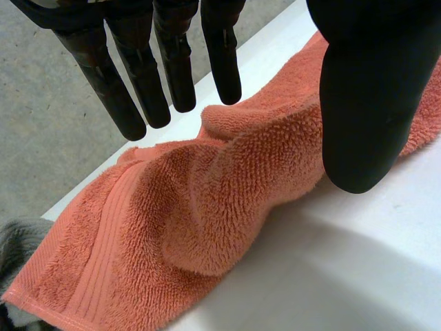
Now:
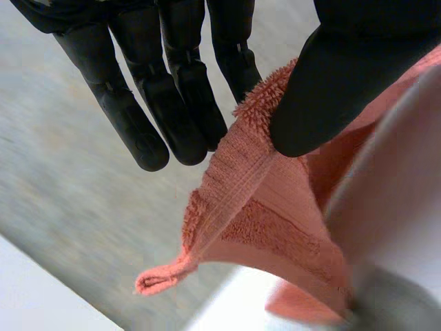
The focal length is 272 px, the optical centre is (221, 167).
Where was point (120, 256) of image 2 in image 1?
out of view
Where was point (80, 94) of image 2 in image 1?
out of view
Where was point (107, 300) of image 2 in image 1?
out of view
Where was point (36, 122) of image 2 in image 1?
out of view
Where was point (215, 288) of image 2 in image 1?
[41, 212]
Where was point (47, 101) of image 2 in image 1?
out of view
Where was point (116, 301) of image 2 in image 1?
out of view
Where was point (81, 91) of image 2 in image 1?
out of view
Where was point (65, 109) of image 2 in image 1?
out of view
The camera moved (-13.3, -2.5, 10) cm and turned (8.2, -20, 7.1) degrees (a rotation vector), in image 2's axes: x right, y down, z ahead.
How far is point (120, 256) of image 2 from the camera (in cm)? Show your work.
Match in image 1: out of view, so can't triangulate
Depth by eye: about 49.2 cm
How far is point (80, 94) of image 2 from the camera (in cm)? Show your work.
Match in image 1: out of view, so can't triangulate
Depth by eye: about 47.2 cm
